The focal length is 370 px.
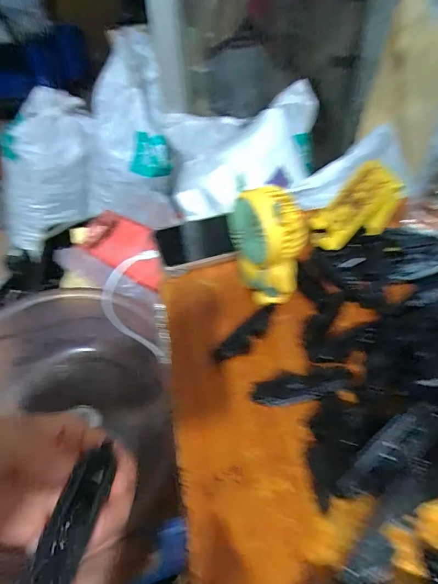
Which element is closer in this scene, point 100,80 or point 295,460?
point 295,460

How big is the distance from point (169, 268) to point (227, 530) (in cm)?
24.4

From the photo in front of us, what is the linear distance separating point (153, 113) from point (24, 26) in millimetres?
1875

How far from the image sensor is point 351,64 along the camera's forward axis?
1503 millimetres

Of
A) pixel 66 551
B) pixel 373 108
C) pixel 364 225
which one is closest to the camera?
pixel 66 551

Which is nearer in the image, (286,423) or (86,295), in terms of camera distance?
(286,423)

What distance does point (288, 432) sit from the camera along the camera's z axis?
0.262 meters

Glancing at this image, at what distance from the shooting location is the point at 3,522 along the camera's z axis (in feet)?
0.653

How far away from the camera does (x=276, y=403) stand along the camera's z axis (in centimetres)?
27.9

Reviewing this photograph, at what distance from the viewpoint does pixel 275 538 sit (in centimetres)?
21.7

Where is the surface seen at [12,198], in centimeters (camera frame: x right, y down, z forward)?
(-63.8, -28.7, 113.5)

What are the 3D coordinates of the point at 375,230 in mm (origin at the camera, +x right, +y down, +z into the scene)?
(167, -66, 393)

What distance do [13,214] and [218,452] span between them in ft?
3.841

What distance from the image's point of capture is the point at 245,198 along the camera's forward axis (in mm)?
304

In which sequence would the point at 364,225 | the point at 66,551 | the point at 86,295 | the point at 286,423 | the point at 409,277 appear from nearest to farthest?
1. the point at 66,551
2. the point at 286,423
3. the point at 409,277
4. the point at 364,225
5. the point at 86,295

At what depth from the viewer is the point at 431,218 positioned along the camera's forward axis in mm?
396

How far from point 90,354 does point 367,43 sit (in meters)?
1.561

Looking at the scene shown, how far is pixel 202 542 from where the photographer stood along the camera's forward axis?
21.4cm

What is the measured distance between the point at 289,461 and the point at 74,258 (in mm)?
793

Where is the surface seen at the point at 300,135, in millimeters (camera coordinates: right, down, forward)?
(207, -397, 933)

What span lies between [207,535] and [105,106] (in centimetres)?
112.1

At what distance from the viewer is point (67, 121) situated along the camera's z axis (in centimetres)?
113.6

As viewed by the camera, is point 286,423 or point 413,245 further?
point 413,245
